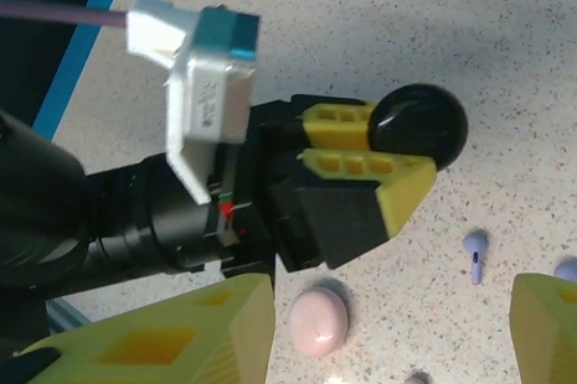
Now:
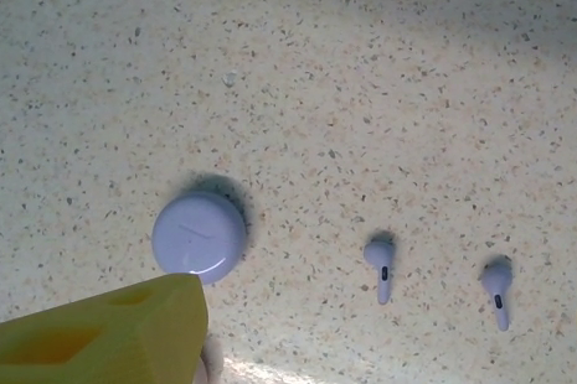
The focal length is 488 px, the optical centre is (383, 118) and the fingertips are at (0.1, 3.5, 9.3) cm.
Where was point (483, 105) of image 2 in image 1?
[563, 137]
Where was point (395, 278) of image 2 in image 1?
[487, 266]
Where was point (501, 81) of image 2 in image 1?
out of view
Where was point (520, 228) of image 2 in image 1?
out of view
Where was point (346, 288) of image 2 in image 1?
[450, 270]
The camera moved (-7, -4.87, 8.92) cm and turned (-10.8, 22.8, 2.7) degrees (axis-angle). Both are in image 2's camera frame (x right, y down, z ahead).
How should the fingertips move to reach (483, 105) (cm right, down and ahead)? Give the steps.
In image 1: (563, 137)
Lens distortion: small
Corrected for the turn = (563, 137) rotated by (10.8, -22.8, -2.7) degrees = (360, 41)
Parallax in x = 360 - 483 = -123 px
Pixels from centre = 360 - 383 = -23 px
Depth = (focal length * move right - pixels from centre * move ahead) / parallax = (488 * (-7) - (-23) * 8.92) / (-123) = (-3416 - (-205.16)) / (-123) = -3210.84 / (-123) = 26.1 cm
Right of the camera = (x - centre x) * depth / focal length = (483 - 383) * 26.1 / 488 = 5.3 cm
Down from the camera = (y - centre y) * depth / focal length = (105 - 118) * 26.1 / 488 = -0.7 cm
Offset = (right, down, depth) - fingertips = (5.3, -0.7, 26.1) - (0.1, 3.5, 9.3) = (5.2, -4.2, 16.8) cm
Is that point where the fingertips would close? no
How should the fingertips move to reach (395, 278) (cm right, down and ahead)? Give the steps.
In image 1: (487, 266)
Lens distortion: small
Corrected for the turn = (487, 266) rotated by (10.8, -22.8, -2.7) degrees = (294, 168)
Parallax in y = 168 - 278 = -110 px
Pixels from centre = 168 - 118 = 50 px
Depth = (focal length * move down - pixels from centre * move ahead) / parallax = (488 * (-4.87) - 50 * 8.92) / (-110) = (-2376.56 - 446) / (-110) = -2822.56 / (-110) = 25.7 cm
Right of the camera = (x - centre x) * depth / focal length = (395 - 383) * 25.7 / 488 = 0.6 cm
Down from the camera = (y - centre y) * depth / focal length = (278 - 118) * 25.7 / 488 = 8.4 cm
Offset = (right, down, depth) - fingertips = (0.6, 8.4, 25.7) - (0.1, 3.5, 9.3) = (0.5, 4.9, 16.4) cm
Is that point where the fingertips would close? no
